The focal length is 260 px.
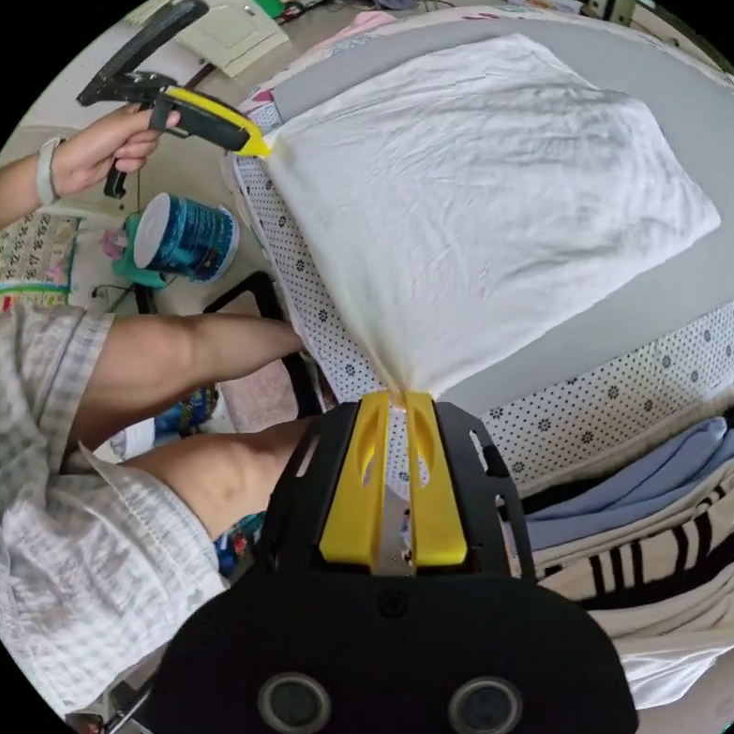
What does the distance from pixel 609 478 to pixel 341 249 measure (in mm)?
411

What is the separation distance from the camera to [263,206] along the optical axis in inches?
13.76

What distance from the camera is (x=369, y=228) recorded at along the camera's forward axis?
0.908 feet

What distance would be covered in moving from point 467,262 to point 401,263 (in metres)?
0.067

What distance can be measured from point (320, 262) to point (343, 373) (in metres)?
0.136

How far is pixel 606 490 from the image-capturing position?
196mm

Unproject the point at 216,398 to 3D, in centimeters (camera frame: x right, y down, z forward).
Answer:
(-81.1, 14.4, 129.0)

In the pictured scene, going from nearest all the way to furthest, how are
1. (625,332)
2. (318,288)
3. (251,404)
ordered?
1. (625,332)
2. (318,288)
3. (251,404)

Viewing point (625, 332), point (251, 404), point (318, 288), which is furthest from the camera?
point (251, 404)

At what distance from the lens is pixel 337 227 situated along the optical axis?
290 mm

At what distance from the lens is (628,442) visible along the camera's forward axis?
0.200m

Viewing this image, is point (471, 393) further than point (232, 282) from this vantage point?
No

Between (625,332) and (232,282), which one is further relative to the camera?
(232,282)

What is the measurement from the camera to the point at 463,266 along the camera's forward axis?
0.245 m

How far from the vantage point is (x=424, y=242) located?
0.840ft

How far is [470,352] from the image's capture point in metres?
0.247

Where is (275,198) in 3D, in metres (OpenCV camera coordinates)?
(-0.135, -0.243, 0.334)

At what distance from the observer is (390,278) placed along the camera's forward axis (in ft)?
0.897

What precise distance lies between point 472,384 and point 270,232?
342 mm

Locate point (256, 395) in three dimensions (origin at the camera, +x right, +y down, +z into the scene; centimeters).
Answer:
(-52.7, 11.9, 119.7)

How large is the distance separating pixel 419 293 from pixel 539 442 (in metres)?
0.208

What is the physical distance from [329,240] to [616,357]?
34.6 cm

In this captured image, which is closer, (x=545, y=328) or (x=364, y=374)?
(x=545, y=328)
